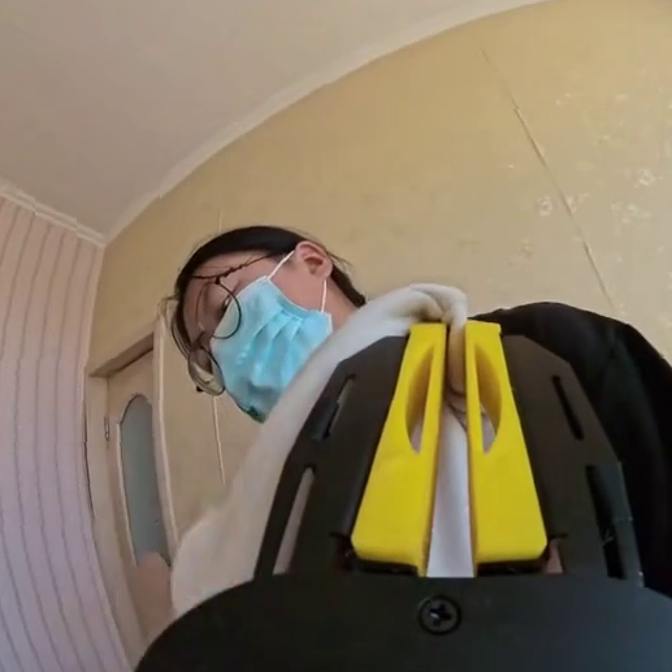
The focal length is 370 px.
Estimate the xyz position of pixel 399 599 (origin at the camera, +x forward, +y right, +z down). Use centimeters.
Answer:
(4.9, 0.7, 4.1)

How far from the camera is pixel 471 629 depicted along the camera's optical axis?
0.139 feet

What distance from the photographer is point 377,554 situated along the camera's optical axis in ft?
0.204

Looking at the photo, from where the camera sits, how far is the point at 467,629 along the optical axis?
4.3cm

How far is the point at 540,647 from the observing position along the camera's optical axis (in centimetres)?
3.6

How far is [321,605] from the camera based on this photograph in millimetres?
52

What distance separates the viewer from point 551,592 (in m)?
0.042

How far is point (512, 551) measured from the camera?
5.5cm

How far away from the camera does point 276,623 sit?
0.051 meters

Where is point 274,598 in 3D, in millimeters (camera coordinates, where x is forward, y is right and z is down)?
(54, -13, 43)

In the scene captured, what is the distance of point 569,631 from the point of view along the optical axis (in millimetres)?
36
